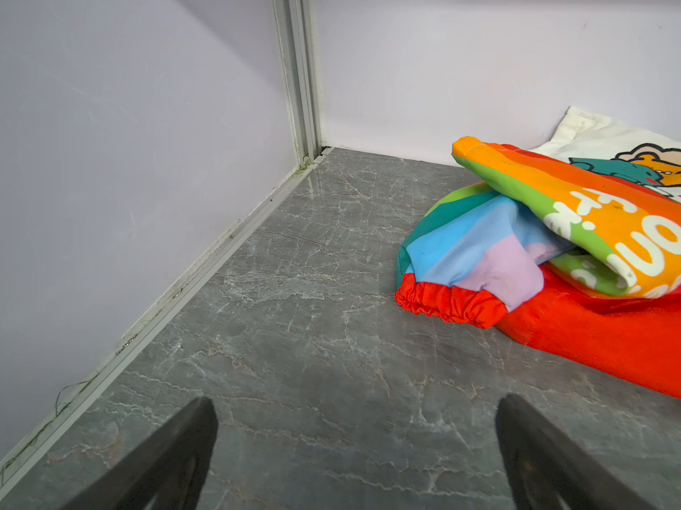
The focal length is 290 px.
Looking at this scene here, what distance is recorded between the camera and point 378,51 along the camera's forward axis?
1.239ft

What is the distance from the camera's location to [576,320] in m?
0.174

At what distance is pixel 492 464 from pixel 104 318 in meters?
0.317

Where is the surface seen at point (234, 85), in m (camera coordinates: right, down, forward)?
(-0.122, -0.185, 0.336)

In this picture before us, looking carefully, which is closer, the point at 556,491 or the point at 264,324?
the point at 556,491

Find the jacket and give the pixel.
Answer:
(591, 264)

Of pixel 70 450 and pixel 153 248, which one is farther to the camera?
pixel 153 248

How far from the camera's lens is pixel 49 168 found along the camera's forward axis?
0.678ft

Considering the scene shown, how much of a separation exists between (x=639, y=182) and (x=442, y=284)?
208 millimetres

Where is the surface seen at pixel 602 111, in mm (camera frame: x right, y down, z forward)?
(304, -156, 320)

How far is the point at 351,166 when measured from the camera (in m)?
0.409

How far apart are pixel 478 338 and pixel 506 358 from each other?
0.021 m

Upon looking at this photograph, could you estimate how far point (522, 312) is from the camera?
186mm

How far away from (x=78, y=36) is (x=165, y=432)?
0.861ft

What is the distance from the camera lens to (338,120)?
0.459m

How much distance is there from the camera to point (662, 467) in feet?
0.500

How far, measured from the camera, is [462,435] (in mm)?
171

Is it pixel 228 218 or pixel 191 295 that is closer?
pixel 191 295
